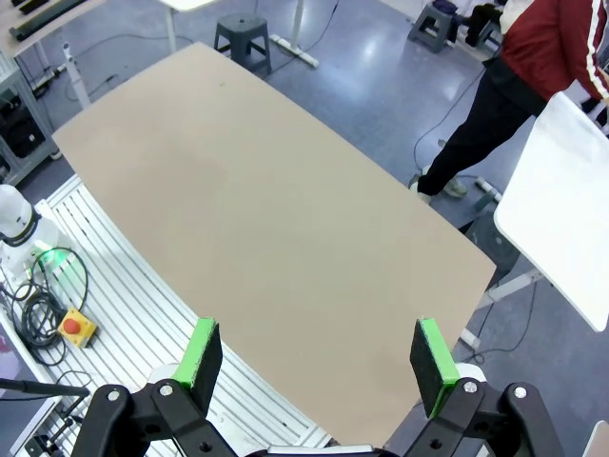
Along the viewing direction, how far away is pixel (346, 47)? 2545 mm.
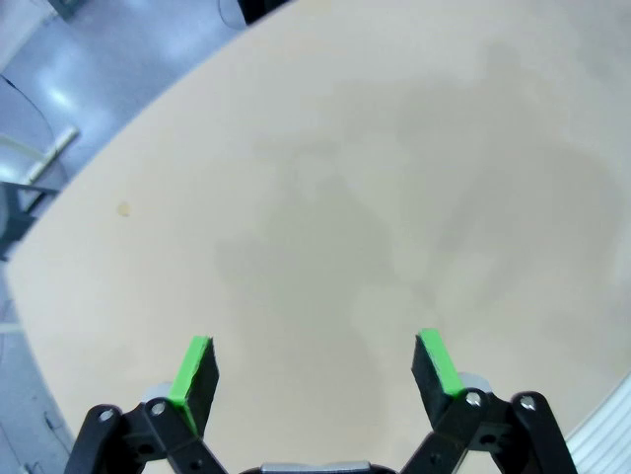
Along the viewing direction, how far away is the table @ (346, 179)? 342 mm.
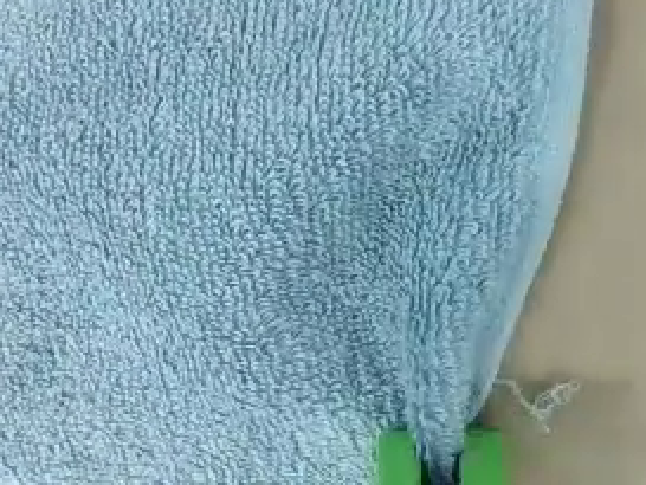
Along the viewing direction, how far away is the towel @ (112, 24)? 144 mm.
